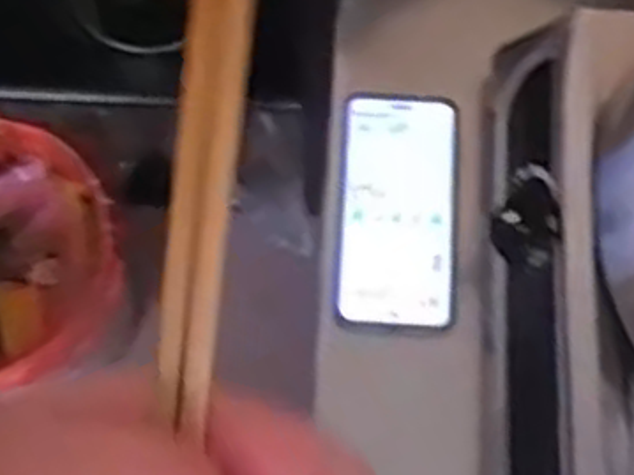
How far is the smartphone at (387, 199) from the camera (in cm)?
81.2
